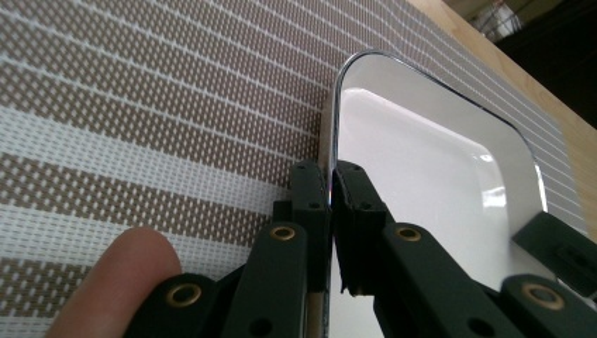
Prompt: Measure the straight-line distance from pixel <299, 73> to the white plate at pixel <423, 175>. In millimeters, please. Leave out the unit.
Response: 84

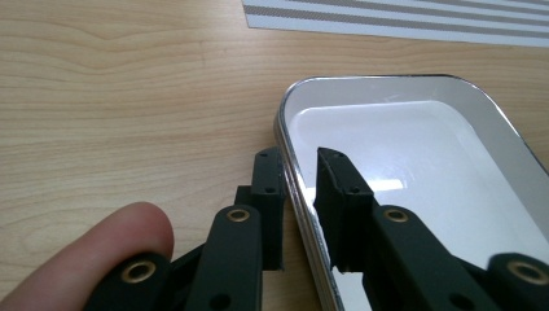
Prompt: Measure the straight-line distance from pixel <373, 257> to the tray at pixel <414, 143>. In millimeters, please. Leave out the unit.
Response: 135

